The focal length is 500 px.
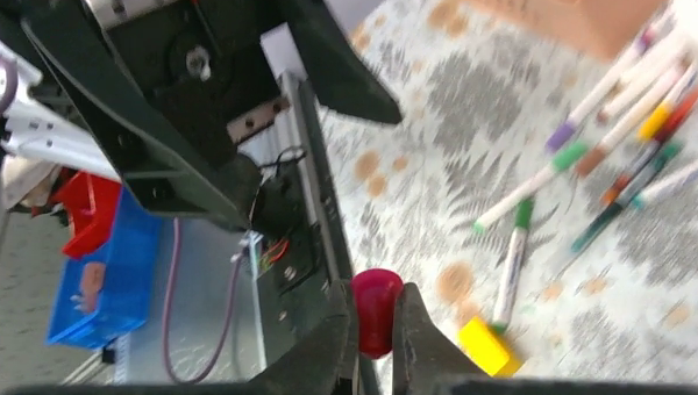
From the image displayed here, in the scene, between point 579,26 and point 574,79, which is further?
point 574,79

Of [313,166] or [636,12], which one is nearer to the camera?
[636,12]

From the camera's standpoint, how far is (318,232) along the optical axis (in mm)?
642

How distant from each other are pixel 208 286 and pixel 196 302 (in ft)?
0.121

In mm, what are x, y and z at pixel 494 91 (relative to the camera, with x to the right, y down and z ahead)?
(158, -114, 541)

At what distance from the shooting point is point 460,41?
2.001ft

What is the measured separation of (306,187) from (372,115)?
1.425 ft

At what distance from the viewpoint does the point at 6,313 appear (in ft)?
6.924

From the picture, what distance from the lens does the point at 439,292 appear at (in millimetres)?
487

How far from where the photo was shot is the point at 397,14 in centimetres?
72.1

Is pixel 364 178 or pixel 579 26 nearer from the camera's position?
pixel 579 26

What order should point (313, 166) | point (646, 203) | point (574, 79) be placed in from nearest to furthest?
1. point (646, 203)
2. point (574, 79)
3. point (313, 166)

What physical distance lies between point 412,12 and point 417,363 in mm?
682

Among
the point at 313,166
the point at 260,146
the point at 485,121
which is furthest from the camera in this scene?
the point at 260,146

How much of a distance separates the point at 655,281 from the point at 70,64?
0.390 m

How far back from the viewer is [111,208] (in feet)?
3.016

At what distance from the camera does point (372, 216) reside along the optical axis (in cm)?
59.4

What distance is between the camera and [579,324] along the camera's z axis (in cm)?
38.3

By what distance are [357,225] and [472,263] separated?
0.172 m

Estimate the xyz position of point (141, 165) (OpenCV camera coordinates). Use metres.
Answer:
(-0.100, -0.015, 0.250)

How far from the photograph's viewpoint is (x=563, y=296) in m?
0.400

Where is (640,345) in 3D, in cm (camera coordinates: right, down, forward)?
(21.3, 10.8, 34.7)

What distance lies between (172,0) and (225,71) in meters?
0.045
